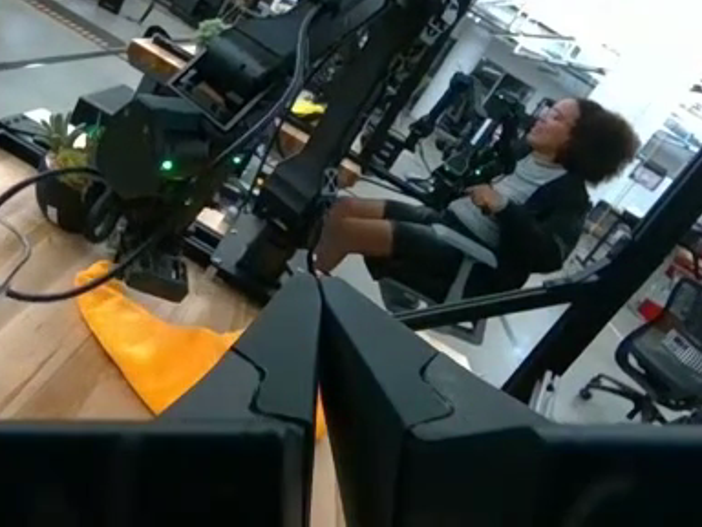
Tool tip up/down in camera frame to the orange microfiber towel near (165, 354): down
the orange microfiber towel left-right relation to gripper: left
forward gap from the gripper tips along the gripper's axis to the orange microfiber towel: 36 cm
